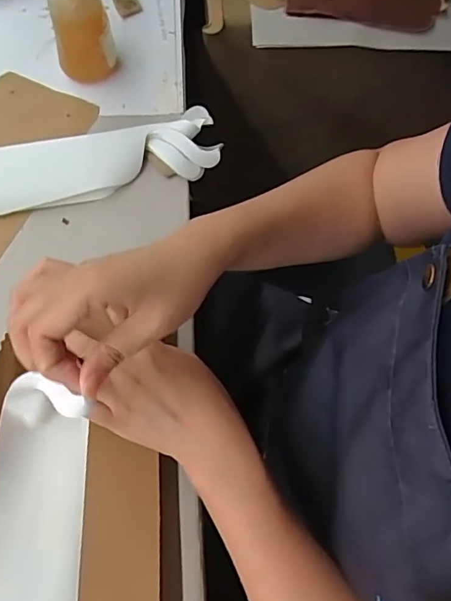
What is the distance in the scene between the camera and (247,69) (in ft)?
2.178

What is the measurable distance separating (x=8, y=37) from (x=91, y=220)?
26.4cm

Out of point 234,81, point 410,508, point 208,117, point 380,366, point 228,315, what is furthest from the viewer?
point 234,81

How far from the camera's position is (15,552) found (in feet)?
1.164

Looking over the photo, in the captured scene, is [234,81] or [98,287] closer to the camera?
[98,287]

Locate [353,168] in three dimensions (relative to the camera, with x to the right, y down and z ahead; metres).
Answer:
(0.108, -0.114, 0.415)

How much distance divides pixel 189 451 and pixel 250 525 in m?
0.063

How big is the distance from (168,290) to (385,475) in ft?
0.527

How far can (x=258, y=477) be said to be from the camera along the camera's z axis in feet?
1.131

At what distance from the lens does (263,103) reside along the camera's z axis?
74.8cm

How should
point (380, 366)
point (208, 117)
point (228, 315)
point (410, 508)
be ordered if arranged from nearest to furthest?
point (410, 508) < point (380, 366) < point (208, 117) < point (228, 315)

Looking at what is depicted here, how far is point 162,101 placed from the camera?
53.3 centimetres

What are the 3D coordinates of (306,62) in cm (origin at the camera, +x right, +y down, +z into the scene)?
(10.7, -32.6, 65.0)

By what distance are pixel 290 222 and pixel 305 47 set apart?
1.251 feet

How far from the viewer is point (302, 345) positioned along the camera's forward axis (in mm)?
575

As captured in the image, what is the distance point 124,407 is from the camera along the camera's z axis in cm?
36.2

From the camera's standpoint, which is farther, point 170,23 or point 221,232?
point 170,23

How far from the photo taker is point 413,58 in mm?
655

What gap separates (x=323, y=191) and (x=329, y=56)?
1.168 ft

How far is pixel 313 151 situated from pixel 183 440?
26.29 inches

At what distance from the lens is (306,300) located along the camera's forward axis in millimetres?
669

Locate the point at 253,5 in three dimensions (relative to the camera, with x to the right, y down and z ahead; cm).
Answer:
(3.4, -38.9, 62.1)

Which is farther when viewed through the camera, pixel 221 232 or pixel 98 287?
pixel 221 232
